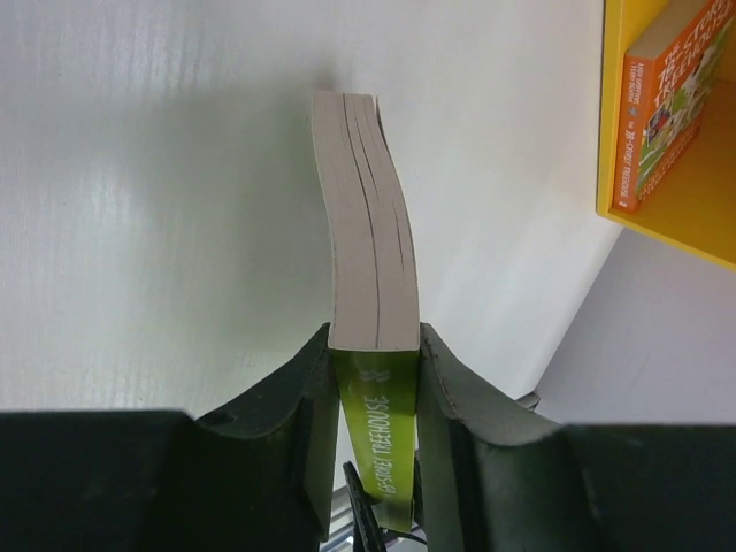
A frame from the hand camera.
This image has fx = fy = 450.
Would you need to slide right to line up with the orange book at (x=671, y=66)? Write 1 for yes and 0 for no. 1
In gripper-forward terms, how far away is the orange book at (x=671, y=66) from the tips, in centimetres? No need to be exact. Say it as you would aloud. twenty-eight centimetres
